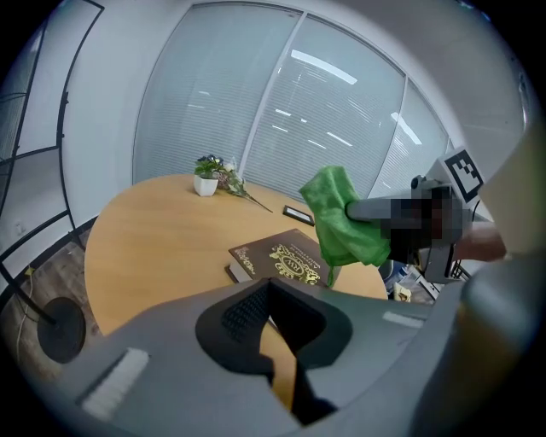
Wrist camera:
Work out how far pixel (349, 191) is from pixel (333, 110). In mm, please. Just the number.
991

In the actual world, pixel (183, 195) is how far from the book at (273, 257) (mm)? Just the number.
374

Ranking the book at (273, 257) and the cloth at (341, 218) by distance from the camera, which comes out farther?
book

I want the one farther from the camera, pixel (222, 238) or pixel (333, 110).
pixel (333, 110)

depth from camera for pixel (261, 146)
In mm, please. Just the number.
834

